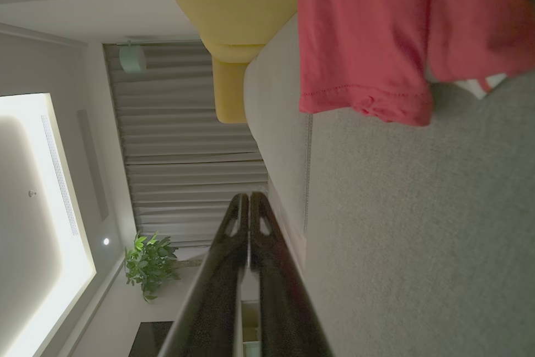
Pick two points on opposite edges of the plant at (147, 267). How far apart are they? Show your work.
Real size ≈ 56.9 cm
Endpoints: (126, 269), (173, 265)
Size in the image = √((173 − 126)² + (269 − 265)²) = 47 px
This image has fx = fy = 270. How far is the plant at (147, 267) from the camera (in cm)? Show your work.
Distance from the camera = focal length × real size / size in the image = 270 × 56.9 / 47 = 326.9 cm
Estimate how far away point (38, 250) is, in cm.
273.5
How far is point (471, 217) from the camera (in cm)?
12.8
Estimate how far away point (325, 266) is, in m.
0.329
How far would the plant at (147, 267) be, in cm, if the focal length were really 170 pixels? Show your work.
Distance from the camera = focal length × real size / size in the image = 170 × 56.9 / 47 = 205.8 cm
